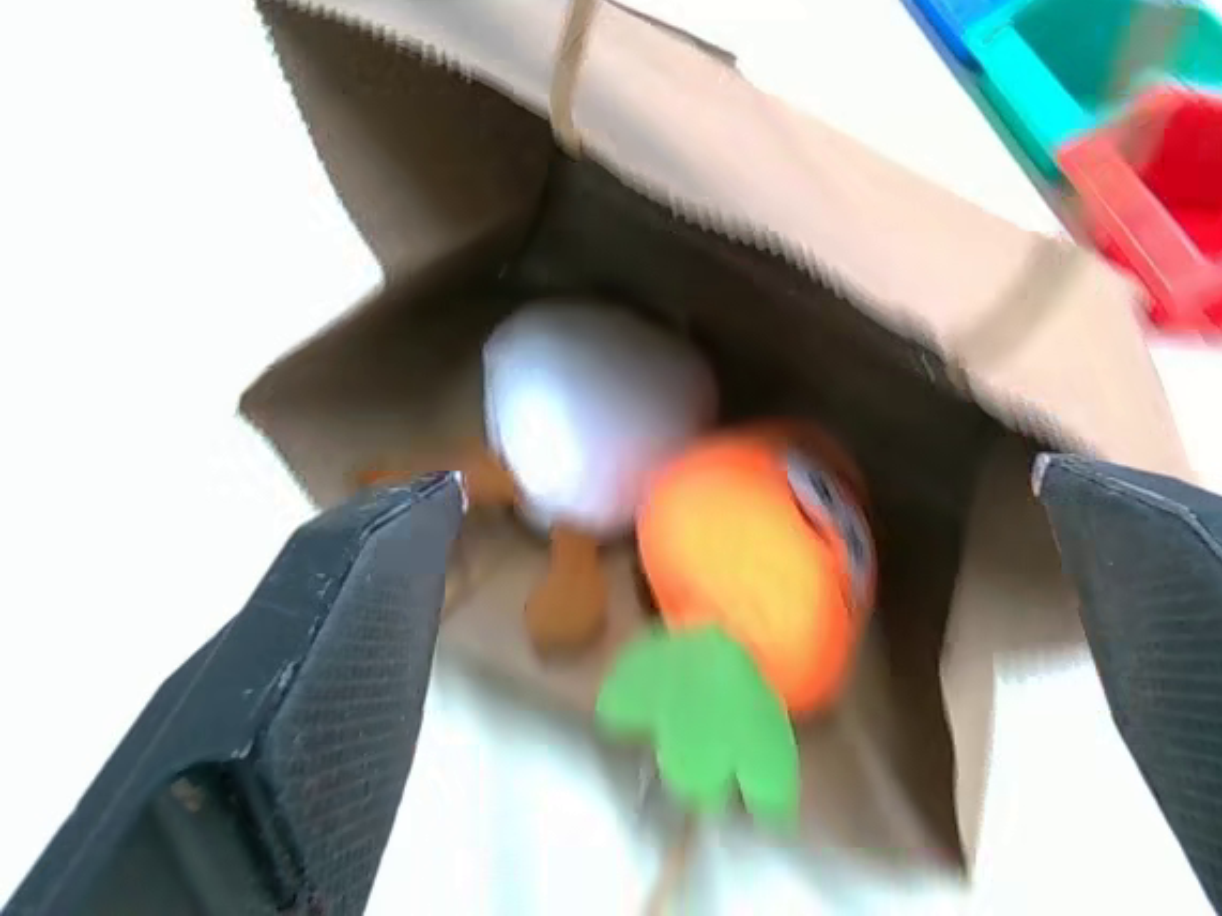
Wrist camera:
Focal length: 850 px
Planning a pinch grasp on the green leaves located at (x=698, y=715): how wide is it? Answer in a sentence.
The green leaves located at (x=698, y=715) has a width of 2.8 cm.
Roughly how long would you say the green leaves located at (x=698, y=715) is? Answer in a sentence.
At its longest, the green leaves located at (x=698, y=715) measures roughly 4.7 cm.
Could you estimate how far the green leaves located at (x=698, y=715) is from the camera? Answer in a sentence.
The green leaves located at (x=698, y=715) sits 17.0 cm from the camera.
